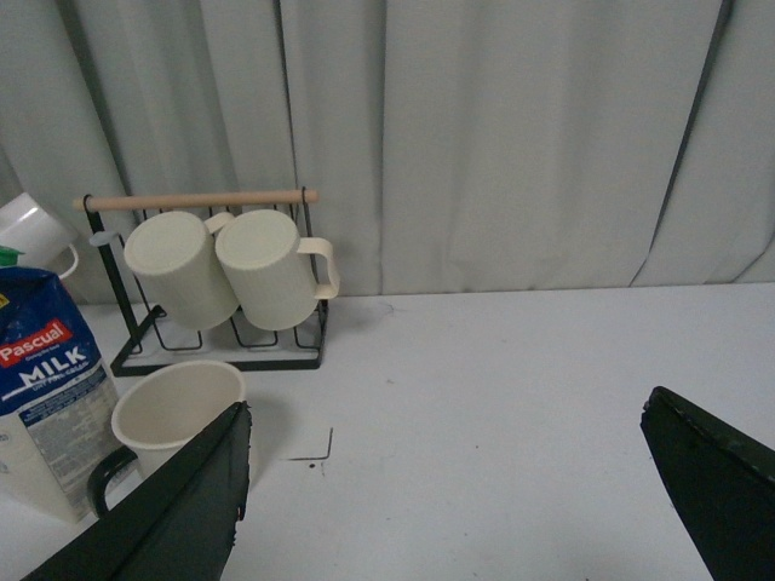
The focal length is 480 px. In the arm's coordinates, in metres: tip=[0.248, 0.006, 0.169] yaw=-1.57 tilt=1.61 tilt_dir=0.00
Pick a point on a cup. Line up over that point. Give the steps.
Cup: at (262, 253)
Where the gripper would land: below the picture
Offset right in the picture ≈ -0.122 m
Offset up in the picture ≈ 0.315 m
Picture right, in the arm's axes = (cos(yaw), sin(yaw)) = (cos(-1.57), sin(-1.57)) = (0.001, -1.000)
Picture up, in the arm's axes = (-sin(yaw), cos(yaw)) = (1.000, 0.001)
Move = offset right × picture right + offset up × picture up = -0.122 × (0.001, -1.000) + 0.315 × (1.000, 0.001) = (0.315, 0.122) m
Goal = tip + move = (0.248, 0.006) + (0.315, 0.122) = (0.563, 0.128) m
Distance to move = √(0.315² + 0.122²) = 0.338 m
Already lined up (within 0.02 m)? 0.338 ≥ 0.02, so no
